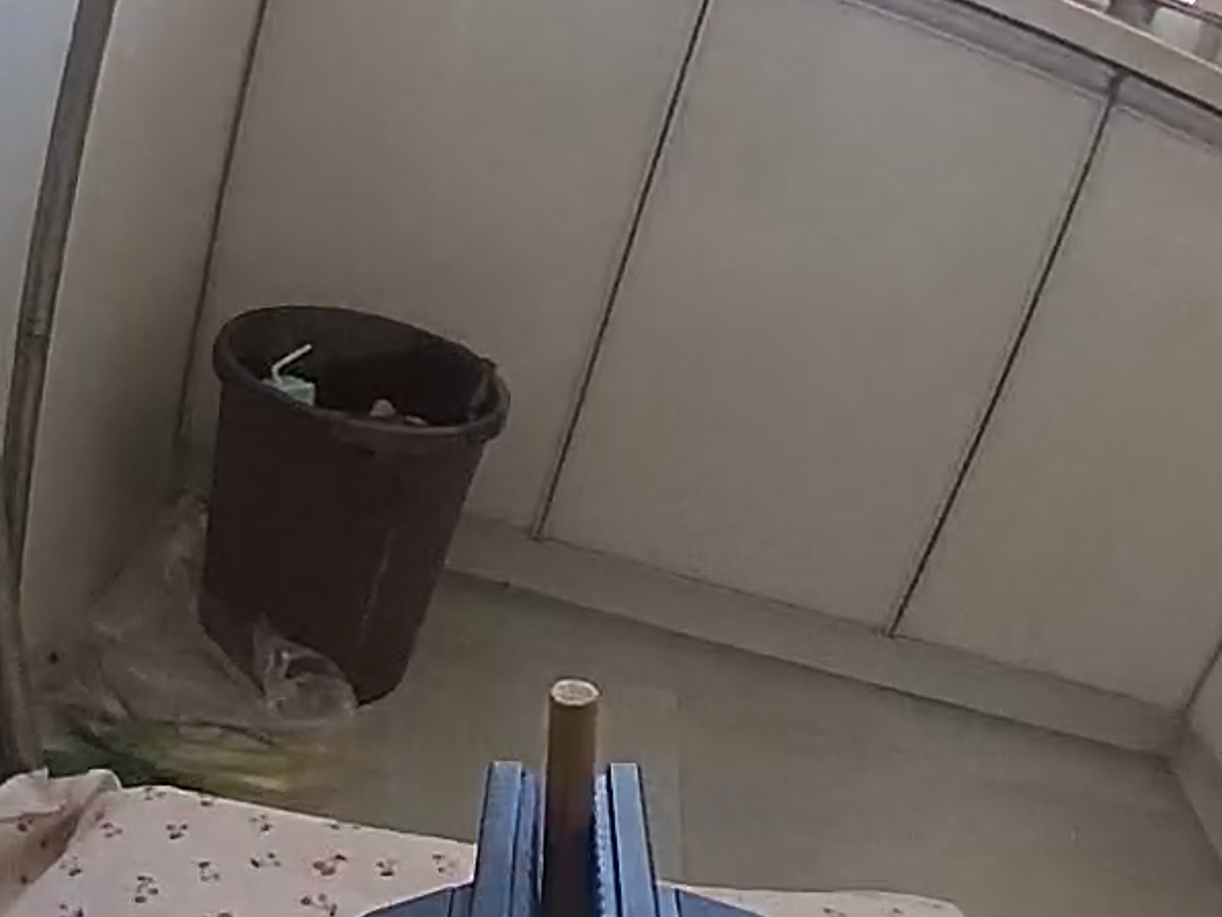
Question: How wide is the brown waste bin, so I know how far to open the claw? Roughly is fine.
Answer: 21 centimetres, roughly.

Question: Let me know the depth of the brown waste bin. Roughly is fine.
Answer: Estimated at 100 centimetres.

